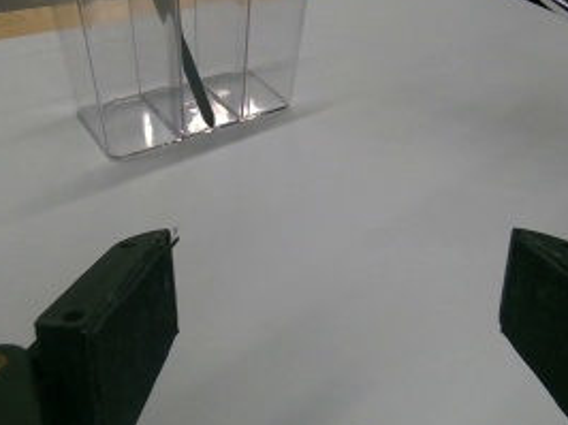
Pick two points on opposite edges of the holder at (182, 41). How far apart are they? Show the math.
Physical size: about 13.0 cm
Opposite edges: (69, 66), (295, 66)
Apparent size = 295 - 69 = 226 px
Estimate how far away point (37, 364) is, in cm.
6.6
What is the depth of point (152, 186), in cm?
24.8
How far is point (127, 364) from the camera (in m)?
0.074
